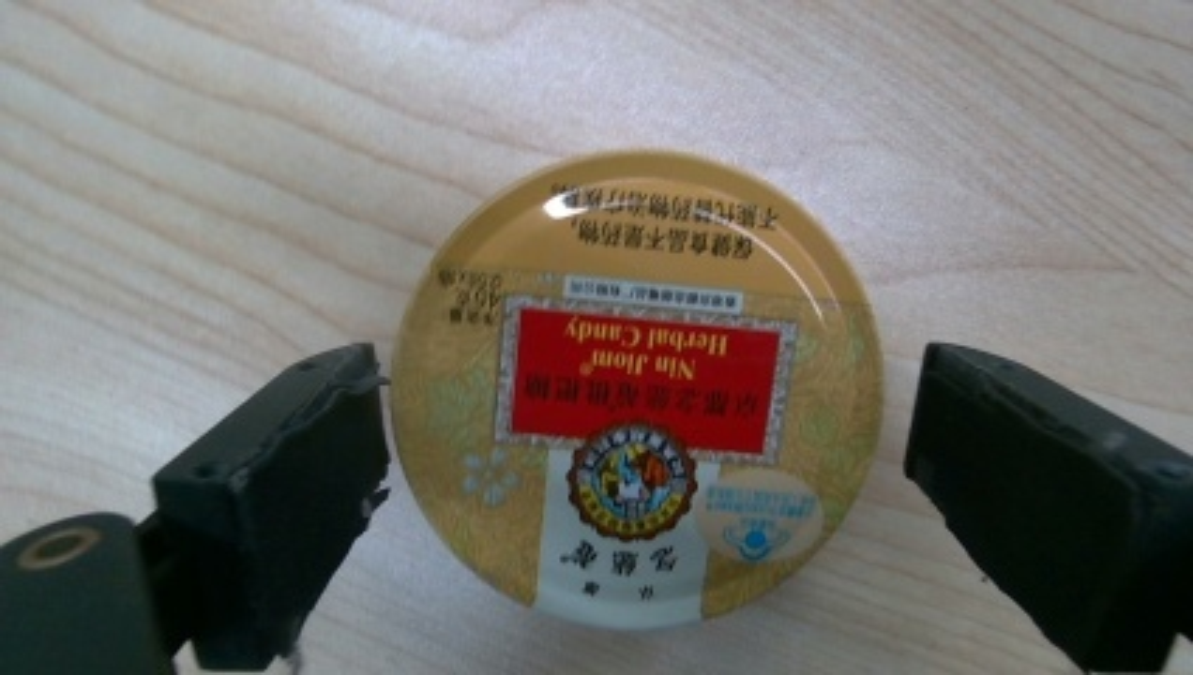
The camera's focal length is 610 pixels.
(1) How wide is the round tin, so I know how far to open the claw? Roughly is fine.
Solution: 7 cm
